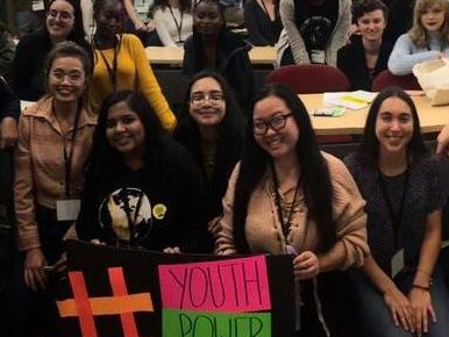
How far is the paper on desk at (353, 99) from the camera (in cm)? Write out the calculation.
Edges: (322, 97), (375, 97)
Physical size ≈ 27.4 cm
Size in pixels = 375 - 322 = 53 px
Focal length ≈ 640 px
Depth = focal length · physical size / size in pixels = 640 · 27.4 / 53 = 330.9 cm
